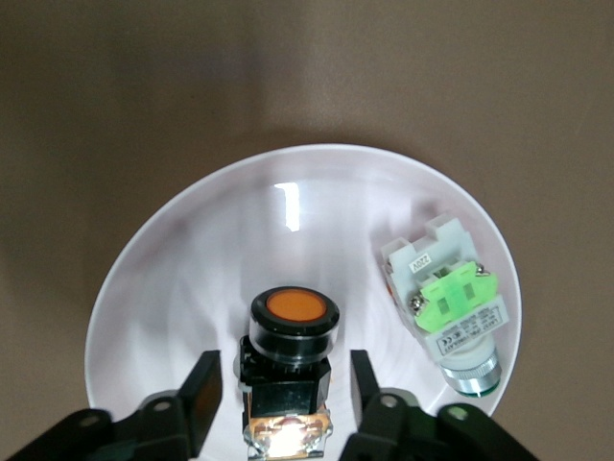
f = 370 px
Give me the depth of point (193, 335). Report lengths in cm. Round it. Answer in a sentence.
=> The z-distance from the camera to point (193, 335) is 16 centimeters.
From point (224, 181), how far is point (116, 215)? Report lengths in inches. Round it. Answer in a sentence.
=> In the real scene, point (224, 181) and point (116, 215) are separated by 2 inches, point to point.
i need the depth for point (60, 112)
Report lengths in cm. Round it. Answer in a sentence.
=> Relative to the camera, point (60, 112) sits at a depth of 13 centimeters.
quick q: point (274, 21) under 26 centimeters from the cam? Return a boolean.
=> True
